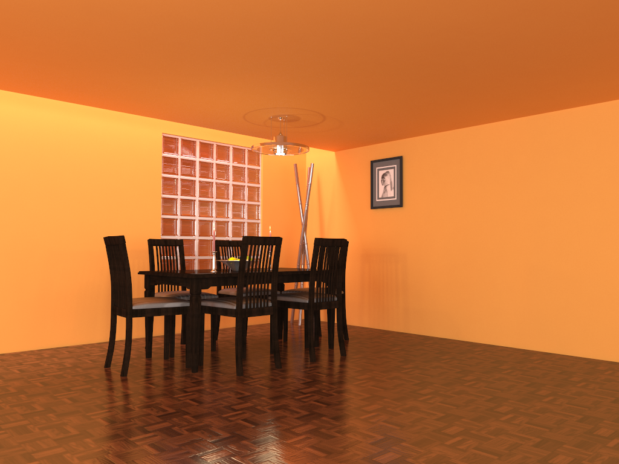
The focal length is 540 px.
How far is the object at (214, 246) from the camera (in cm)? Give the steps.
Edges: (214, 226), (213, 271)
Actual size ≈ 29.6 cm
Size in the image = √((214 - 213)² + (271 - 226)²) = 45 px
Depth = focal length · actual size / size in the image = 540 · 29.6 / 45 = 355.2 cm
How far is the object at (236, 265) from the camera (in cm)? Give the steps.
Edges: (218, 260), (254, 261)
Actual size ≈ 25.4 cm
Size in the image = √((254 - 218)² + (261 - 260)²) = 36 px
Depth = focal length · actual size / size in the image = 540 · 25.4 / 36 = 381.0 cm
